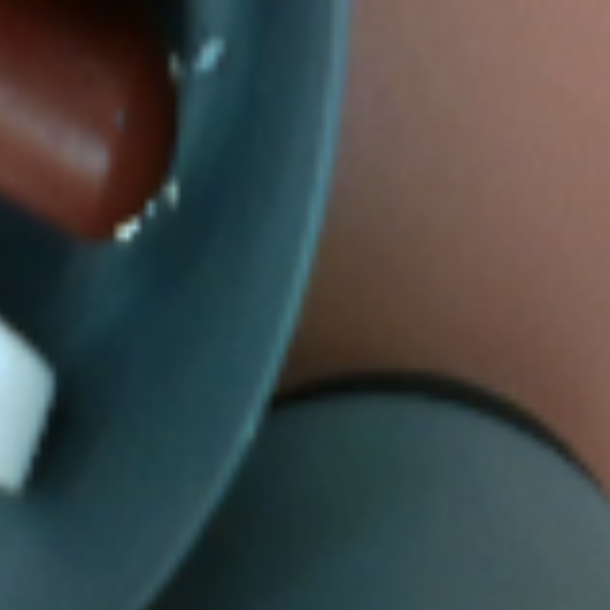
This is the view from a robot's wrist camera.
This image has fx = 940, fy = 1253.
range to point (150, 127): 93 millimetres
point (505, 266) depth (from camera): 122 millimetres
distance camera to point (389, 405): 119 millimetres
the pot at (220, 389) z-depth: 89 millimetres
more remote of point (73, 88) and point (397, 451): point (397, 451)
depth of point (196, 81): 106 millimetres
